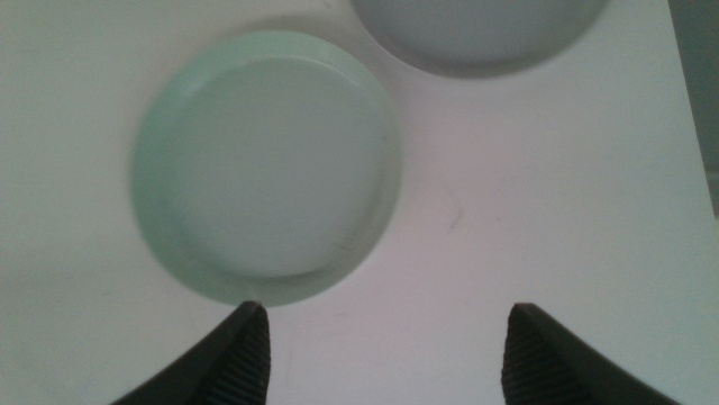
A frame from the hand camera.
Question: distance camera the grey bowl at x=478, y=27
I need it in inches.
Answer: about 13.7 inches

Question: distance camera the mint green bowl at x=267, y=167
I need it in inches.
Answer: about 14.0 inches

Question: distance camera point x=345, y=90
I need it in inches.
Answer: about 13.9 inches

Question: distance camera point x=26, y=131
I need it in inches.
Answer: about 14.9 inches

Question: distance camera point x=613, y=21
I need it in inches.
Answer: about 13.3 inches

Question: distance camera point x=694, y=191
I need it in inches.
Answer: about 12.6 inches

